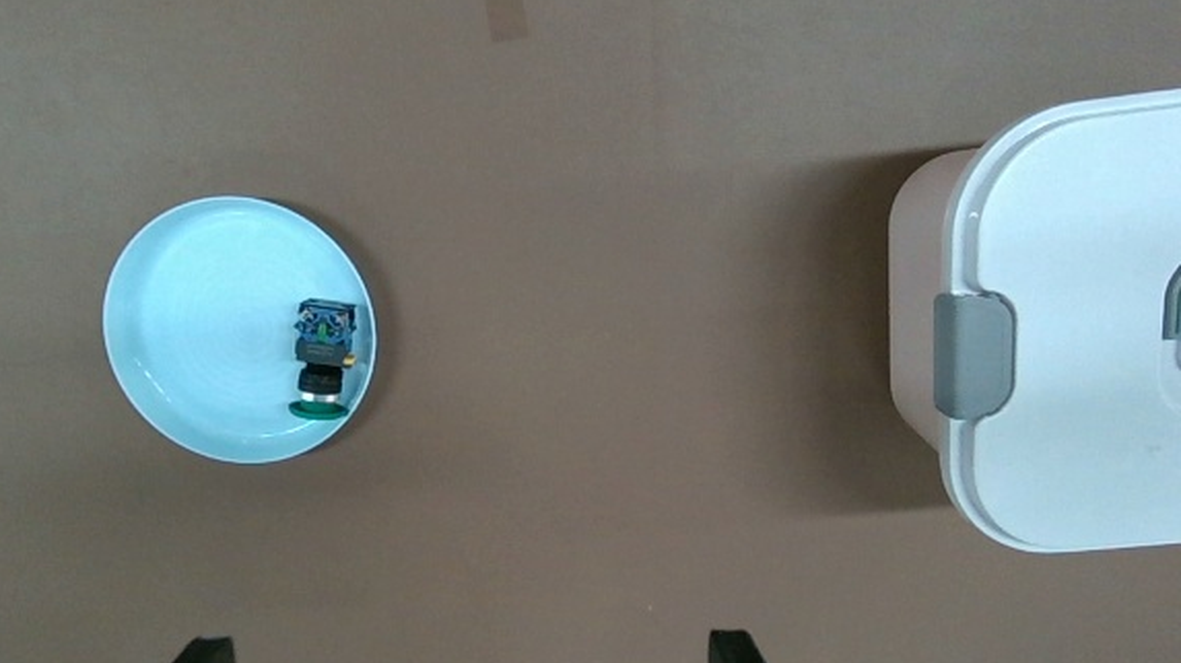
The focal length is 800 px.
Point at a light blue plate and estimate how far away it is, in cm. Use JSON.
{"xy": [213, 281], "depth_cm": 54.5}
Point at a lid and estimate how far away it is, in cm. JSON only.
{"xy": [1054, 349], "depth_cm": 39.7}
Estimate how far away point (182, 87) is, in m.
0.519
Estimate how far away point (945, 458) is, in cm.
42.3
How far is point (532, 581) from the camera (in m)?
0.595
